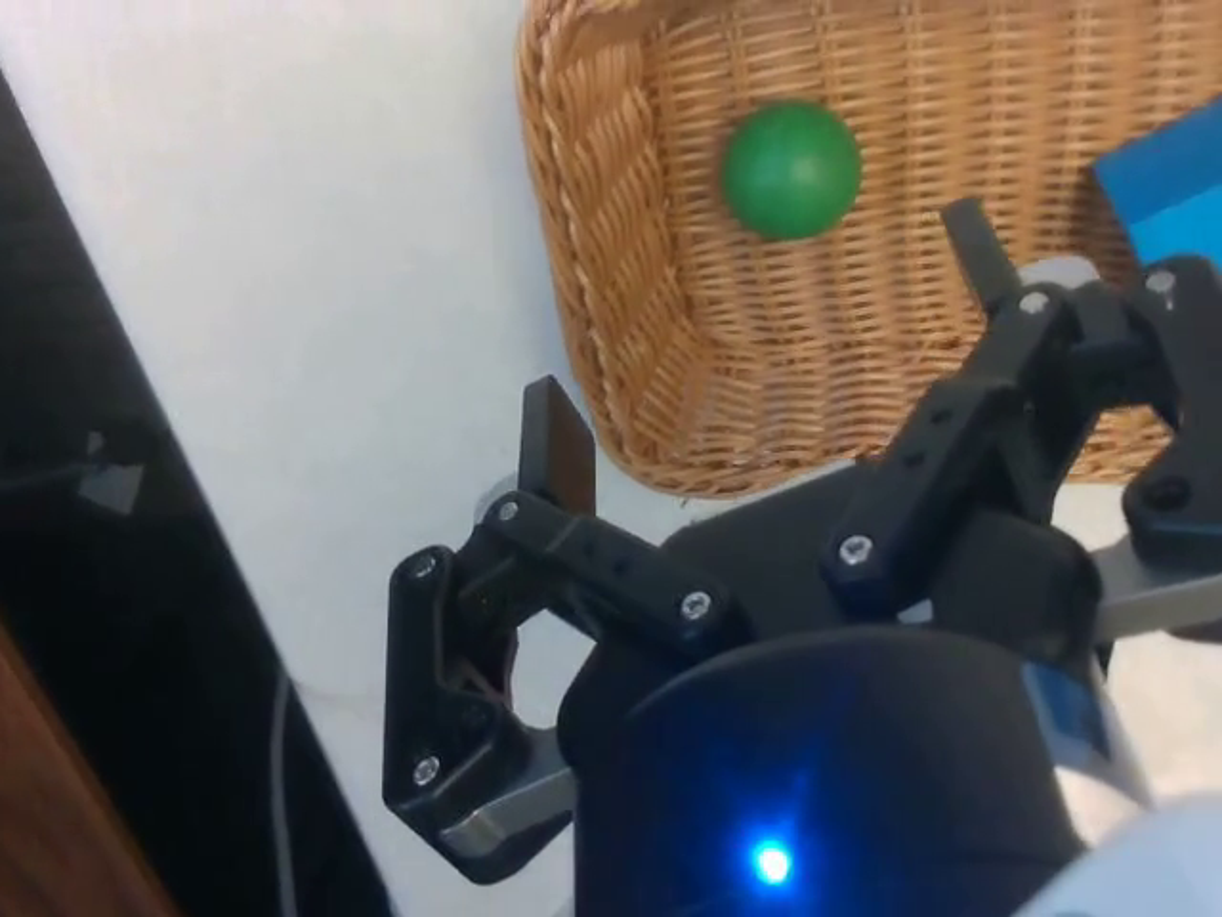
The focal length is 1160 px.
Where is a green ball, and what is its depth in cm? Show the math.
Position in the image: (789, 169)
Opposite edges: (720, 170), (860, 170)
Apparent size = 860 - 720 = 140 px
True size: about 4.4 cm
Depth = focal length * true size / apparent size = 1160 * 4.4 / 140 = 36.5 cm
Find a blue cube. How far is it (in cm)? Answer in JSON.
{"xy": [1177, 172], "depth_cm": 34.7}
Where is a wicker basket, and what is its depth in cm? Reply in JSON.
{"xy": [631, 289], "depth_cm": 40.8}
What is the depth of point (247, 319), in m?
0.490
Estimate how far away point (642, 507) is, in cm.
51.5
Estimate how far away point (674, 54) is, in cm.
38.2
